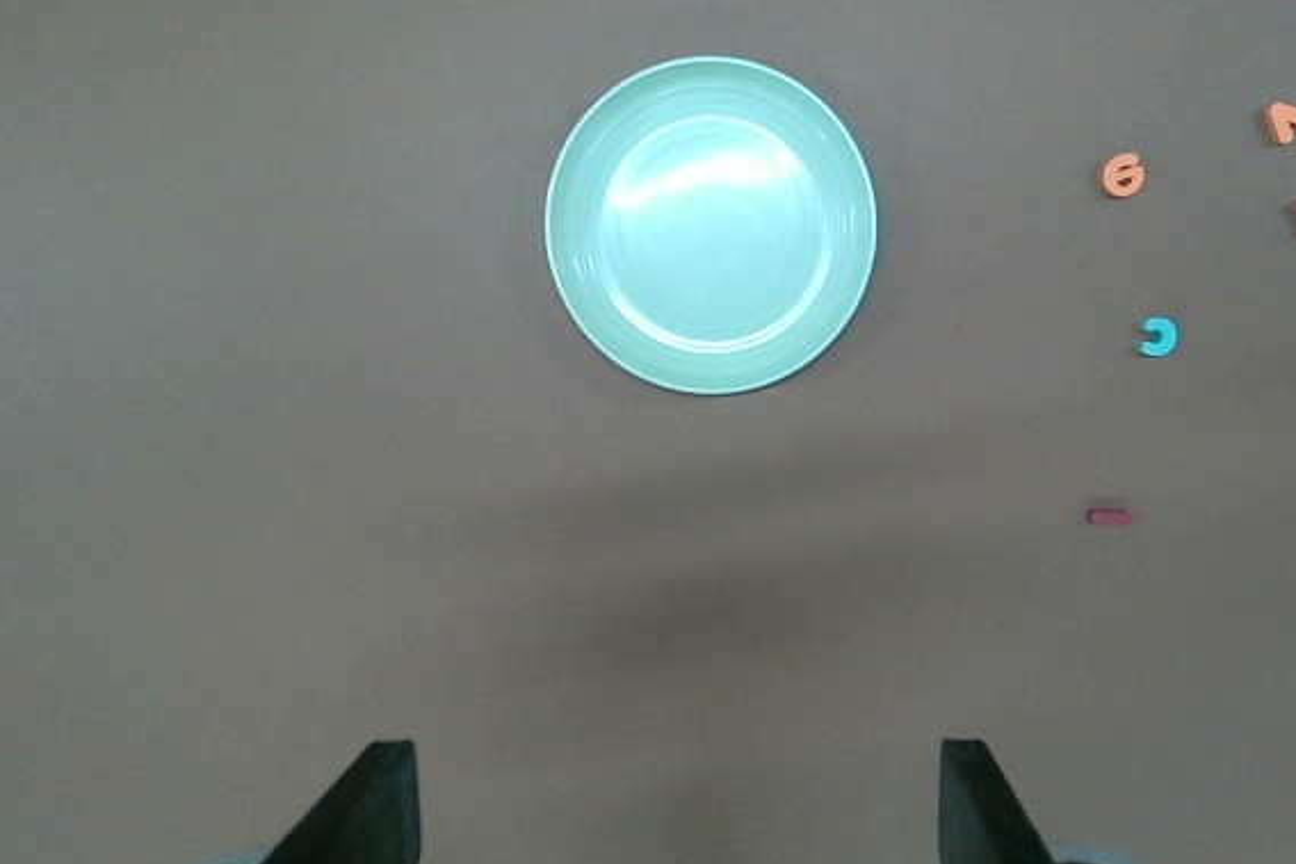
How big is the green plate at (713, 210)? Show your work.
True size ≈ 19.8 cm
Edge pixels: (710, 58), (710, 393)
Size in the image = 393 - 58 = 335 px
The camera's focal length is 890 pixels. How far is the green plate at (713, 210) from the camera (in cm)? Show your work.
Depth = focal length * true size / size in the image = 890 * 19.8 / 335 = 52.6 cm
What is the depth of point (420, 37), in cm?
52.9
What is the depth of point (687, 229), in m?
0.546
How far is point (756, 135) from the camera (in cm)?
53.6
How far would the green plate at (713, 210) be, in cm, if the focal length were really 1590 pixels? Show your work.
Depth = focal length * true size / size in the image = 1590 * 19.8 / 335 = 94.0 cm
